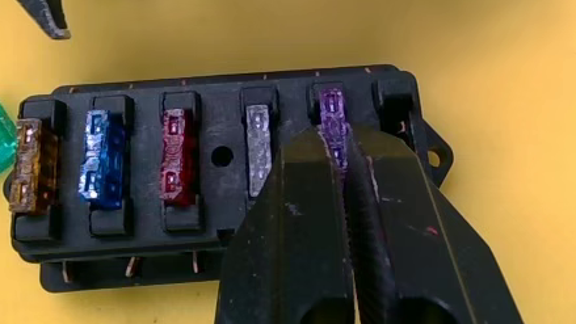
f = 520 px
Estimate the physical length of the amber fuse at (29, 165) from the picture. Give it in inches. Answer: Looks like 0.8in.
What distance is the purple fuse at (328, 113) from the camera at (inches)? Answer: Estimated at 4.2in.
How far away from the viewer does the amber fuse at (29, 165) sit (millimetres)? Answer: The amber fuse at (29, 165) sits about 102mm away.
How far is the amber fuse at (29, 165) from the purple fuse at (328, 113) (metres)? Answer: ~0.061m
